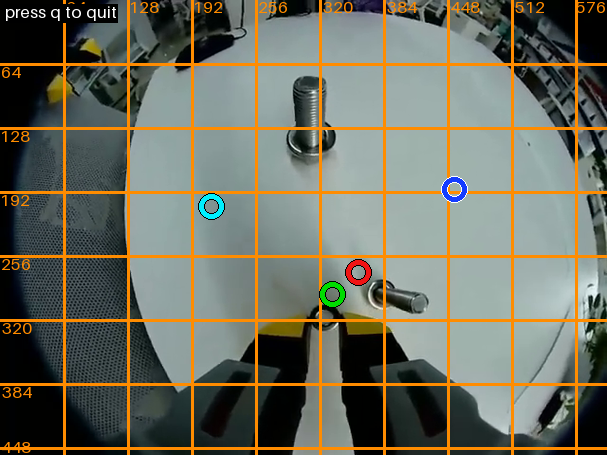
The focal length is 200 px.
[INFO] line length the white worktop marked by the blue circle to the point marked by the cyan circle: 20.8 cm
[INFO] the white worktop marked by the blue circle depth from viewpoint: 14.9 cm
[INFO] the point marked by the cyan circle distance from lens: 14.2 cm
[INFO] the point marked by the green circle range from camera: 12.8 cm
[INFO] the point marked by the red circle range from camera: 13.1 cm
